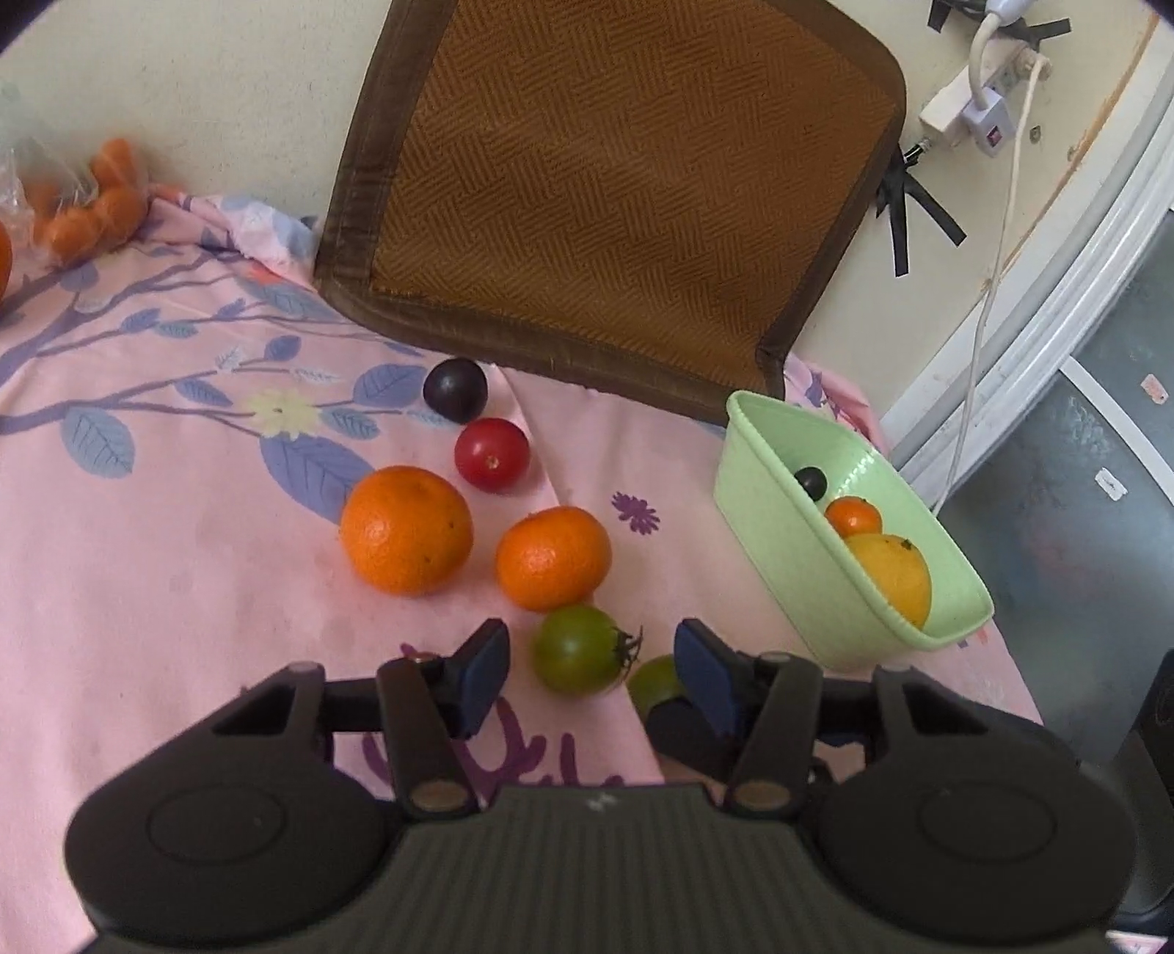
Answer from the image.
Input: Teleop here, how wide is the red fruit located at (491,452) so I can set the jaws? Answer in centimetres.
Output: Approximately 2.9 cm
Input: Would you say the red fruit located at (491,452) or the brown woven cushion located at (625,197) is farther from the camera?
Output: The brown woven cushion
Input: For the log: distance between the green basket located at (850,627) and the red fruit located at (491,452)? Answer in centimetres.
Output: Approximately 16.8 cm
